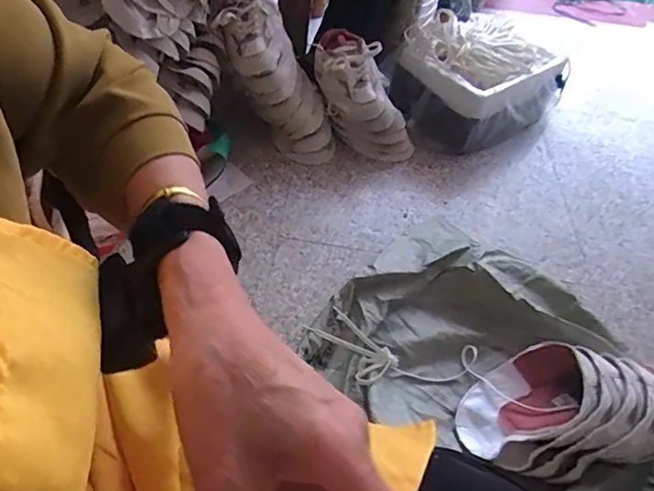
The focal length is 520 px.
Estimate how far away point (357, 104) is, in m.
0.983
